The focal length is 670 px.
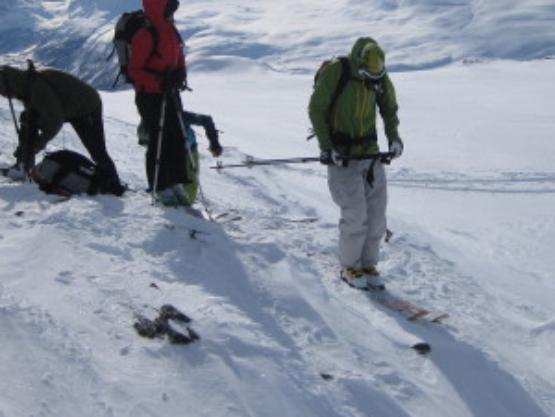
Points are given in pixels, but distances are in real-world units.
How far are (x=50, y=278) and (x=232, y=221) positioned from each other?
304cm

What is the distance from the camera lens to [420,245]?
9358mm

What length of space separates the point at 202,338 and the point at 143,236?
81.4 inches

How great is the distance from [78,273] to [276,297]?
162cm

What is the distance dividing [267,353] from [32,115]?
455 cm

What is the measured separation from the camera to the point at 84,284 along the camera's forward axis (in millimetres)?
5544

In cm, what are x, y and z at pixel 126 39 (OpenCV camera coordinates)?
(-161, -182, 734)

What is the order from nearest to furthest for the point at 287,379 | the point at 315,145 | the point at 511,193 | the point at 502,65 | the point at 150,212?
the point at 287,379 → the point at 150,212 → the point at 511,193 → the point at 315,145 → the point at 502,65

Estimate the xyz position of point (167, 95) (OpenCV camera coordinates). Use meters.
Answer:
(-1.19, -1.24, 7.44)

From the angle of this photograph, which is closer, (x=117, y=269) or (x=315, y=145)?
(x=117, y=269)

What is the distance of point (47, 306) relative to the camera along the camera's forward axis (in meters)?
5.08

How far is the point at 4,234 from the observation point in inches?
254

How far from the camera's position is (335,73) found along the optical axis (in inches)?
258

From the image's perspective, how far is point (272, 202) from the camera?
36.5 ft

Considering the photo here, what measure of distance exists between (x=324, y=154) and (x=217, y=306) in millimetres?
1874

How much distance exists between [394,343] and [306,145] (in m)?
14.0

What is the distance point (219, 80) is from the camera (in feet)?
175

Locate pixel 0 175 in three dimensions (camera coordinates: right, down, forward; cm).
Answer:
(-310, -40, 805)

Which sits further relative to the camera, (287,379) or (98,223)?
(98,223)

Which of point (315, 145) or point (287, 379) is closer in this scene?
point (287, 379)

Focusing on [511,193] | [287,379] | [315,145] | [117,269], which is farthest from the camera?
[315,145]

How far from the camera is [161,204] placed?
7.73 meters

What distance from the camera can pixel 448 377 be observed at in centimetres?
530
